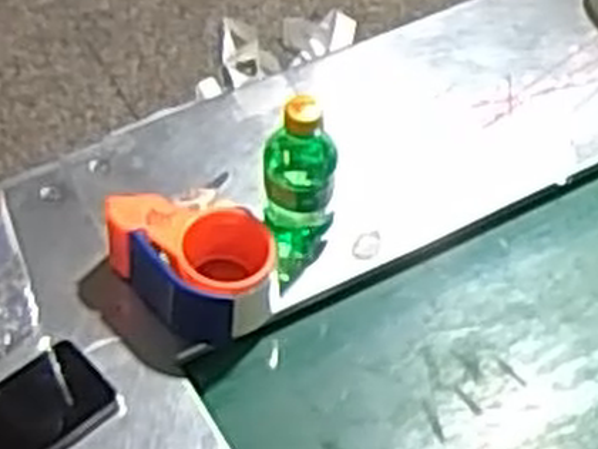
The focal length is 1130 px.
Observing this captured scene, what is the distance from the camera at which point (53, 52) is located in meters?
2.133

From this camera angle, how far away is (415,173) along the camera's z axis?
3.495 feet

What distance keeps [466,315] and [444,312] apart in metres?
0.019

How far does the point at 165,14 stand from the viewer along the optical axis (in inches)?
88.02

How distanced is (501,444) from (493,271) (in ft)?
0.582

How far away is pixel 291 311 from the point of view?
0.980 metres

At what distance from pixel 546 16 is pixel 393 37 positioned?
164mm

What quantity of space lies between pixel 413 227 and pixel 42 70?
1271mm

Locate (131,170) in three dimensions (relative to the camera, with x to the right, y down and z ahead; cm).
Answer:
(-15.4, -4.9, 105.6)

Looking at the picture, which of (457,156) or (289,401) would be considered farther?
(457,156)

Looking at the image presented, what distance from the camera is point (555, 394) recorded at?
95.2 centimetres

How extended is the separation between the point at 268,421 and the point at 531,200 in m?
0.337

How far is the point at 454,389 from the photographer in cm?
95.1

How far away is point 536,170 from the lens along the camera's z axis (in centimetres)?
107.8

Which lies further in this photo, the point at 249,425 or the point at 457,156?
the point at 457,156

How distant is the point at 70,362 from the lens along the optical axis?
0.939 meters

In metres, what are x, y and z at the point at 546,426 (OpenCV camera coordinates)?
(0.208, 0.170, 0.930)

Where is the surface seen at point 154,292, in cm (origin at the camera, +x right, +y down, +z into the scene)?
(-12.3, 5.9, 96.8)

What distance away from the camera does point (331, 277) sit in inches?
39.10

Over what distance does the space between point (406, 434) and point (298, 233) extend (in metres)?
0.202
